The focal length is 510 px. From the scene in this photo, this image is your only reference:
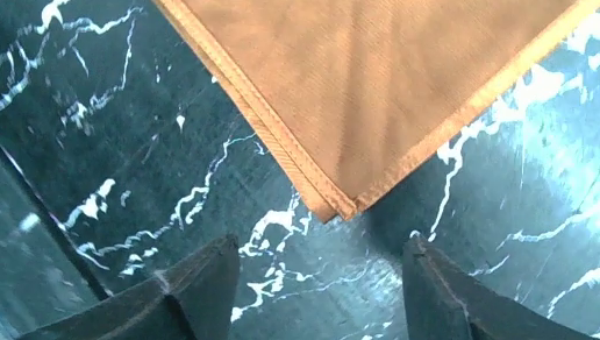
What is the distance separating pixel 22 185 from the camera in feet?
1.000

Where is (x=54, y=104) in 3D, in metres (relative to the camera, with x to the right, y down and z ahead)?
(-0.136, -0.036, 0.293)

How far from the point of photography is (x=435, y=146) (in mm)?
219

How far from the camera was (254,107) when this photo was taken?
249mm

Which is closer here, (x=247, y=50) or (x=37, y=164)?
(x=247, y=50)

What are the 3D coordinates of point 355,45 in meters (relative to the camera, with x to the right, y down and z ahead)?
(0.027, -0.058, 0.238)

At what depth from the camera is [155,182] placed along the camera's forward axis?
0.905 ft

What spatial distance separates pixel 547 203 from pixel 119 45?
230mm

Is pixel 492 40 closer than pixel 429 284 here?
No

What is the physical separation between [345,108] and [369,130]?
16 mm

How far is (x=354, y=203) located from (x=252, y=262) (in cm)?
6.7

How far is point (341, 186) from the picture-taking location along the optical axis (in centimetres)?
23.5

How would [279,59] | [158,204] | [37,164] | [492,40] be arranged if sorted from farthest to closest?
1. [37,164]
2. [158,204]
3. [279,59]
4. [492,40]

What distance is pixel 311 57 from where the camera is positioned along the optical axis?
0.244 metres

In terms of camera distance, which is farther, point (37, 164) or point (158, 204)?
point (37, 164)

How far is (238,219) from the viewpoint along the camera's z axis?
26.3 cm

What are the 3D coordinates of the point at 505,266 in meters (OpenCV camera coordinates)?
(0.095, 0.044, 0.224)

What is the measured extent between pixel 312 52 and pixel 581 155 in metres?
0.132

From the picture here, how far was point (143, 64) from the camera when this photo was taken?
0.901 ft

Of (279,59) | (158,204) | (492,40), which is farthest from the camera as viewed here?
(158,204)

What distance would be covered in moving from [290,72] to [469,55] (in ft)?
0.276

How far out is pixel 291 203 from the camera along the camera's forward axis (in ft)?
0.832

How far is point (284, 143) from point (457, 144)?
0.266 ft
